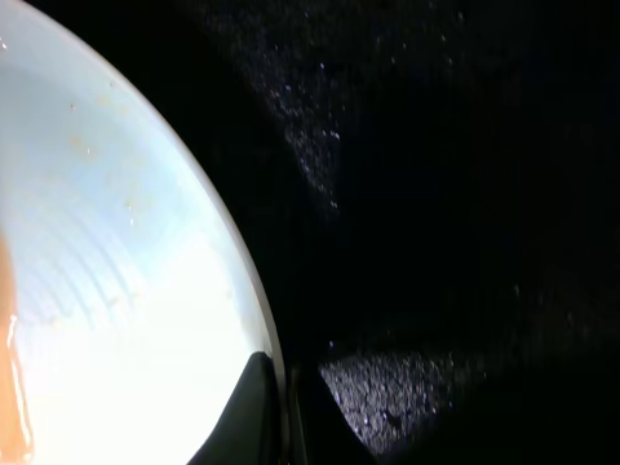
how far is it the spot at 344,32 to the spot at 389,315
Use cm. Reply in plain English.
It comes to 6.2cm.

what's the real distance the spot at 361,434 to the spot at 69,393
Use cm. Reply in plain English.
It comes to 8.0cm.

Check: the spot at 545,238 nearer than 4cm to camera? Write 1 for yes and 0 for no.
0

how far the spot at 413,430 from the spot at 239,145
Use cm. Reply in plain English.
Estimated: 7.9cm.

